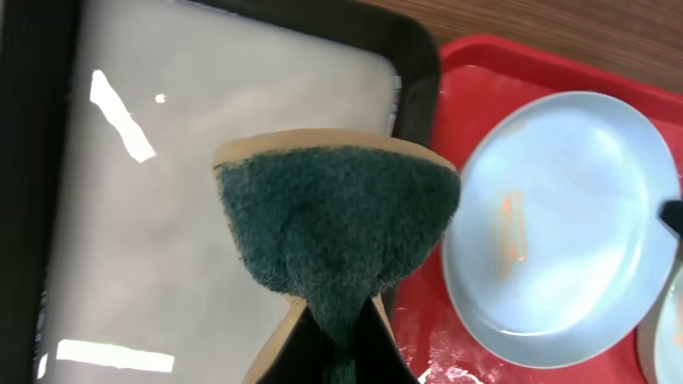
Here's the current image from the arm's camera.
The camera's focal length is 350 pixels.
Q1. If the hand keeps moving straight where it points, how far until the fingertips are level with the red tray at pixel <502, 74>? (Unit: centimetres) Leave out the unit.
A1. 16.3

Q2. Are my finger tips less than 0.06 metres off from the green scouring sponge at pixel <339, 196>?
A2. Yep

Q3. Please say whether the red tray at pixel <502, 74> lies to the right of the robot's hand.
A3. Yep

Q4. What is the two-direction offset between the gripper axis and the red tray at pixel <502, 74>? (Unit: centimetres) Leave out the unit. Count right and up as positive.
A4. (10.4, 4.3)

